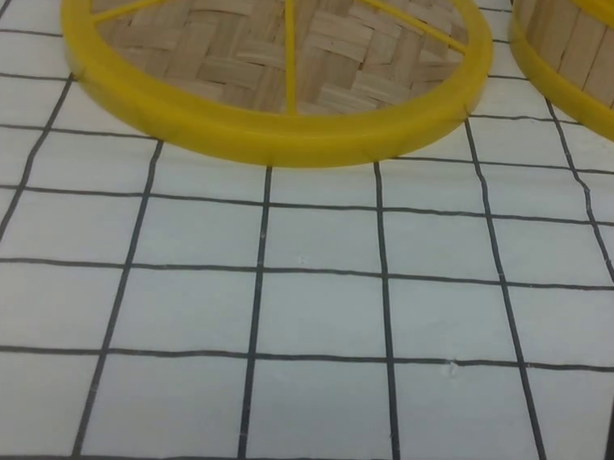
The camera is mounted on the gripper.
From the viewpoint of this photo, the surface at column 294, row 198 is 0.31 m away.
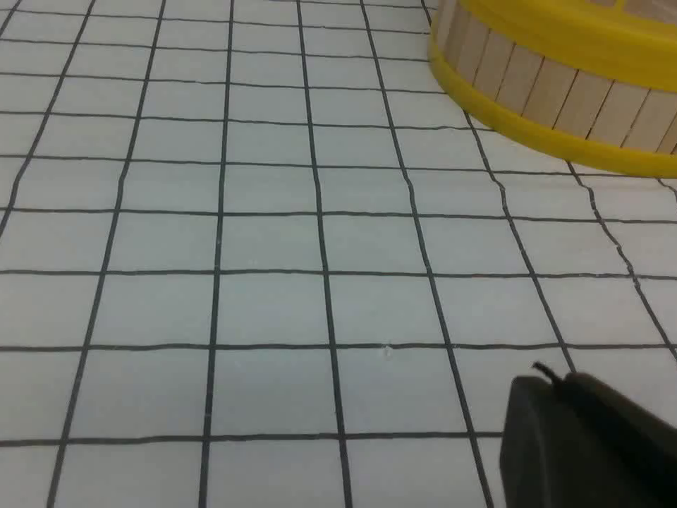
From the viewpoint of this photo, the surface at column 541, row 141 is 0.37 m away.
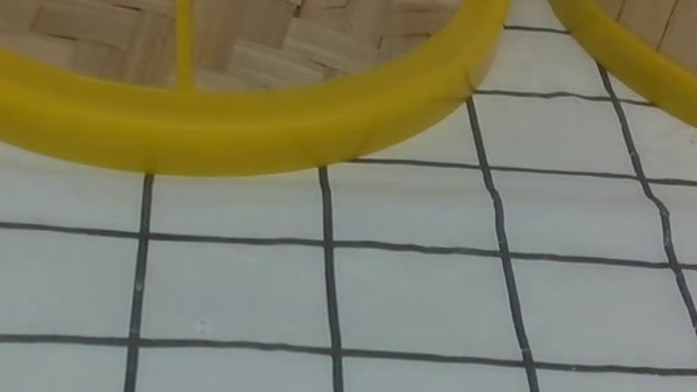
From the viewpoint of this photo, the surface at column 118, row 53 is 0.32 m away.
